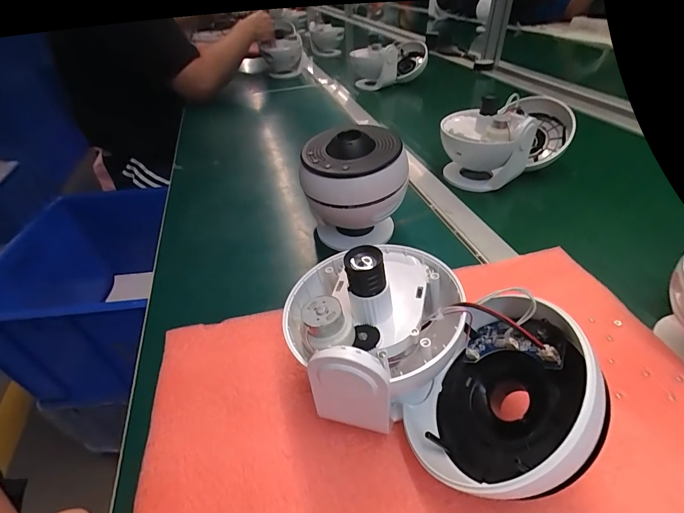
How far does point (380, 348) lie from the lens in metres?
0.21

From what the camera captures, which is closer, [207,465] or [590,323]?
[207,465]

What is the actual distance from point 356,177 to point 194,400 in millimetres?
231

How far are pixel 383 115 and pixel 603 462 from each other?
0.88m

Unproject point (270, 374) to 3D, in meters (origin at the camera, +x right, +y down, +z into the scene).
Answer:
(-0.057, 0.094, 0.283)

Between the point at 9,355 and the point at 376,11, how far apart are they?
256.8 centimetres

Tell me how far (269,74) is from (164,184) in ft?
1.47

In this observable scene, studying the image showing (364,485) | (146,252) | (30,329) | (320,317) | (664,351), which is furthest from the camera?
(146,252)

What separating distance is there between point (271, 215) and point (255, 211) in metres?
0.03

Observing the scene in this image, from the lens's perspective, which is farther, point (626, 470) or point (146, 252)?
point (146, 252)

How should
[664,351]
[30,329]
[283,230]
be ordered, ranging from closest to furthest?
[664,351], [283,230], [30,329]

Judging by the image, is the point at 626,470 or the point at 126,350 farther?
the point at 126,350

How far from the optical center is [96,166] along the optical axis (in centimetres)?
94.8

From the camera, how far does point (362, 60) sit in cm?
84.1

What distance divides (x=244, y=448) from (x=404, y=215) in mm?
315

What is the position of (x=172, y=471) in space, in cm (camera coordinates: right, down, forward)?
(-10.9, 13.8, 22.9)

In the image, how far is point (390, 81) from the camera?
2.788ft

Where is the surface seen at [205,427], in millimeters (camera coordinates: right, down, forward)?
(-96, 120, 251)

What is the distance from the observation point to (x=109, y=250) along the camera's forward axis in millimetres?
962

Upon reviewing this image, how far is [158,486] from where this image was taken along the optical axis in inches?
8.85

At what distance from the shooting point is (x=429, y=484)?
0.22m

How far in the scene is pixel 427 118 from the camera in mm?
1001

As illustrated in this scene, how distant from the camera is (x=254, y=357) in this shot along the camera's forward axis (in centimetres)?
29.6
